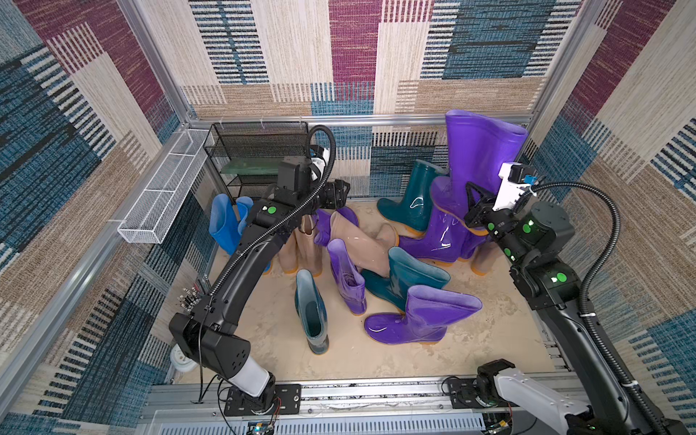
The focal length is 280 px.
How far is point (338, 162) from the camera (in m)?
1.129
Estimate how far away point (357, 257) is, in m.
0.866
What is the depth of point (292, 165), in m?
0.516
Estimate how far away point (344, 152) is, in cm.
109.4
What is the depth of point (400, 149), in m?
1.088
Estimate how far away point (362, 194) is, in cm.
126.1
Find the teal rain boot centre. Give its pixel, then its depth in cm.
(407, 270), 71.2 cm
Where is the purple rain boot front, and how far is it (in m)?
(442, 304), 0.637 m
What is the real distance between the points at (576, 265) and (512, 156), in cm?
54.3
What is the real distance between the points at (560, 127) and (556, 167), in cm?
12.4
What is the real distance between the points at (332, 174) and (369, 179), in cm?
16.5
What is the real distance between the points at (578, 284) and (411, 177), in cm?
65.1
